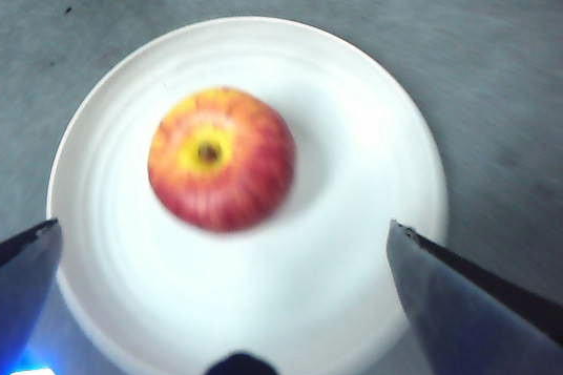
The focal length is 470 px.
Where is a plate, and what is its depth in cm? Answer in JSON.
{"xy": [169, 295], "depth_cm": 24.6}
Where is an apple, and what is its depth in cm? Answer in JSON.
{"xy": [221, 159], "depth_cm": 20.0}
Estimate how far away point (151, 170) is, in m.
0.213
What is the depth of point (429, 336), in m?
0.103
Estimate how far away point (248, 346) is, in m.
0.234
